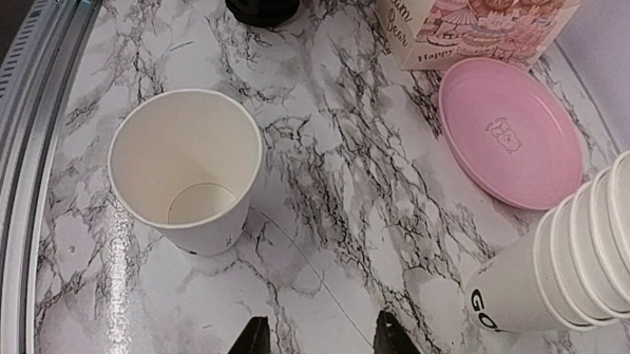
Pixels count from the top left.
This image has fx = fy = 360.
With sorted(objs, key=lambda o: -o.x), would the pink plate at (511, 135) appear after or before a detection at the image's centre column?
before
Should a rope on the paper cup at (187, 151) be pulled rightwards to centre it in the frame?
yes
